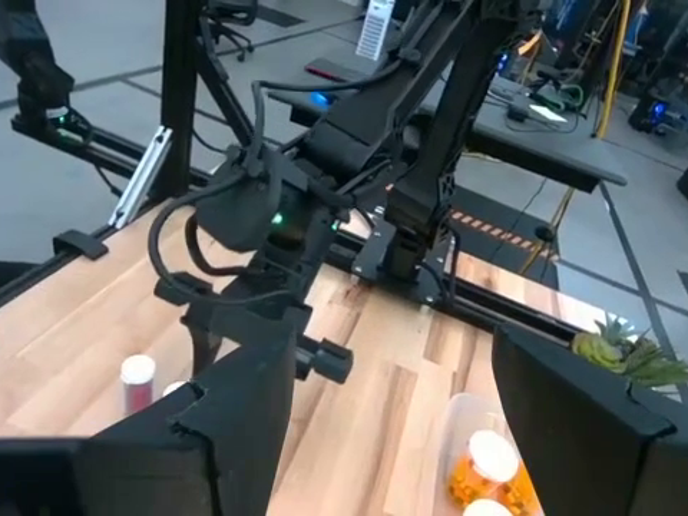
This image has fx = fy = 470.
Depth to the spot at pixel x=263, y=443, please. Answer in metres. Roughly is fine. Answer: About 0.08m.
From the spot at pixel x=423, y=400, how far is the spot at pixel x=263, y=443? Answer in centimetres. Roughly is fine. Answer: Estimated: 48cm.
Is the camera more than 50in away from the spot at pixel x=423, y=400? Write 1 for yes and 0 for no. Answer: 0
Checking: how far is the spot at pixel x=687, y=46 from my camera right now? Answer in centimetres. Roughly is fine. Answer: The spot at pixel x=687, y=46 sits about 490cm away.
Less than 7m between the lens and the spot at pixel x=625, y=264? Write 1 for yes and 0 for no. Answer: 1
